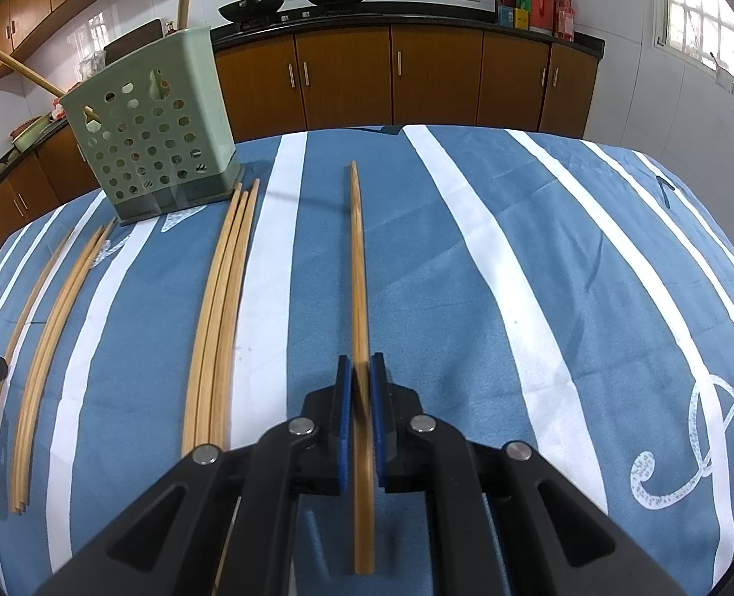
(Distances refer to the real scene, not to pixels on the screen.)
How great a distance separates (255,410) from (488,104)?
1577 mm

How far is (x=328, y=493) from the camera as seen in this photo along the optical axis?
63mm

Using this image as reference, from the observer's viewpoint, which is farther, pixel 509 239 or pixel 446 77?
pixel 446 77

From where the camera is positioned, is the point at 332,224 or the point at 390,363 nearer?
the point at 390,363

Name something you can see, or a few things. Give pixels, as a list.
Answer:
- white dotted scroll motif (644,469)

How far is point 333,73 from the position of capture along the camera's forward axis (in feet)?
3.342

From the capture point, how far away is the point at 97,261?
0.194m

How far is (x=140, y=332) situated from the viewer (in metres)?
0.148

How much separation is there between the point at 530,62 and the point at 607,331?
1.566 metres

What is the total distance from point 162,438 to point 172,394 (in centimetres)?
2.4

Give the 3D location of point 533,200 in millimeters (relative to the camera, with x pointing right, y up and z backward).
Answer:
(134, 77, -213)

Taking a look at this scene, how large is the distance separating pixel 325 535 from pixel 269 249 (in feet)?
0.523

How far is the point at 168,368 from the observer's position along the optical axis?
0.441 feet

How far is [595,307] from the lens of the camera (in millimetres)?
146

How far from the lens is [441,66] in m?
1.035

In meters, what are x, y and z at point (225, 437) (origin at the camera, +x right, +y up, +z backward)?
(-0.060, -0.060, -0.113)

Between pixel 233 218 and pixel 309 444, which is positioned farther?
pixel 233 218

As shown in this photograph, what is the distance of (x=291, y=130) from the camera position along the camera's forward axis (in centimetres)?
119.3
